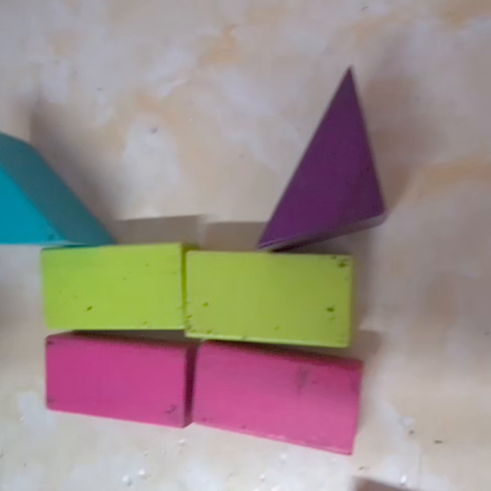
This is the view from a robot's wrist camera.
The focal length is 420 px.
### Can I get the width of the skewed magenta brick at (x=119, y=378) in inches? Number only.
1

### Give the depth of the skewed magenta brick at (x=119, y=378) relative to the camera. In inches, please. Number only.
6

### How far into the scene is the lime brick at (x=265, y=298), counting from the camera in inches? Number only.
6

